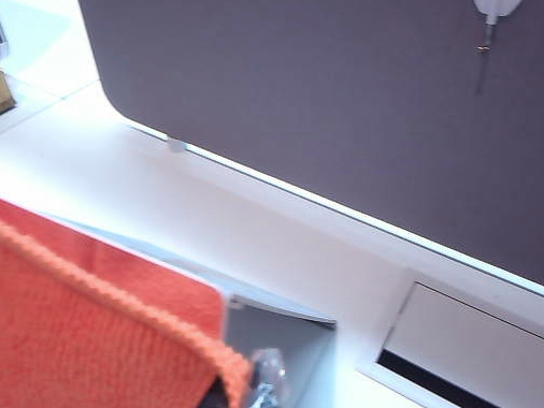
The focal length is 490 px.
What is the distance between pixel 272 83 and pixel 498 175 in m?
0.210

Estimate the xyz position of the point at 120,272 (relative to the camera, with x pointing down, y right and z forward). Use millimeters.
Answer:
(23, -52, 172)

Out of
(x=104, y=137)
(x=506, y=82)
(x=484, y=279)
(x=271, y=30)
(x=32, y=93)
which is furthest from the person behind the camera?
(x=32, y=93)

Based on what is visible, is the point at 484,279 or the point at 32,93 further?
the point at 32,93

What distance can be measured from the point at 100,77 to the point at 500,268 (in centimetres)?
48.5

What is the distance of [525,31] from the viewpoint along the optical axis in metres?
0.303

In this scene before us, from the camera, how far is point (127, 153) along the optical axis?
59.5 centimetres

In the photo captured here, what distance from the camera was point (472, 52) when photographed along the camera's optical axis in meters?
0.329

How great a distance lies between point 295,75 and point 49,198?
300 mm

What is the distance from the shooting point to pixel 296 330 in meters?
0.409

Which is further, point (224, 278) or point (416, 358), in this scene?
point (224, 278)

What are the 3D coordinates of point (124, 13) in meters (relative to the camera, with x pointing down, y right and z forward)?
(-0.193, -0.149, 0.495)

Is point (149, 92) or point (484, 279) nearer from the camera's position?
point (484, 279)

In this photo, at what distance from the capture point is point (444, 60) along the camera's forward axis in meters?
0.344

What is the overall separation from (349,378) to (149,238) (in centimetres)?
23.4

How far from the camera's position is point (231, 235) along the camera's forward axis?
1.621 feet

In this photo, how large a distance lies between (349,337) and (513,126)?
209mm

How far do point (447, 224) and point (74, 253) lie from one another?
345 mm

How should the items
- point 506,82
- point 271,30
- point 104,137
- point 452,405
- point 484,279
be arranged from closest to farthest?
point 506,82, point 452,405, point 271,30, point 484,279, point 104,137

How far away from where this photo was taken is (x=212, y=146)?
55.5 cm

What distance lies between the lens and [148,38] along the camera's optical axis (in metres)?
0.498

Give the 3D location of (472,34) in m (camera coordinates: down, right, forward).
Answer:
(-0.115, 0.136, 0.323)

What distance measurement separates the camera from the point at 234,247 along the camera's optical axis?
48.3 cm
